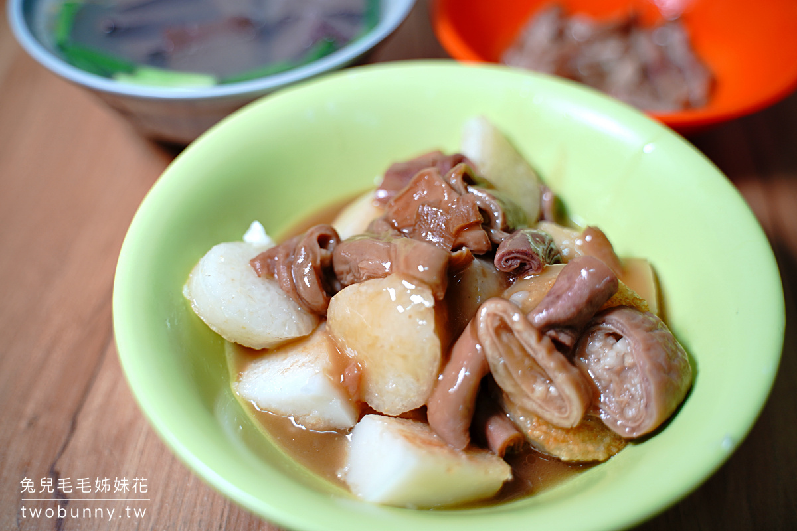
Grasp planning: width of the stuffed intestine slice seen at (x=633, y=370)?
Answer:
3.1 cm
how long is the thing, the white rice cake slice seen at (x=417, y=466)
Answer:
3.8 cm
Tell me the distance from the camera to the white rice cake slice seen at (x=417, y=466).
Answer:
15.0 cm
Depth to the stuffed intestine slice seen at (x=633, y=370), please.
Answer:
15.8 cm
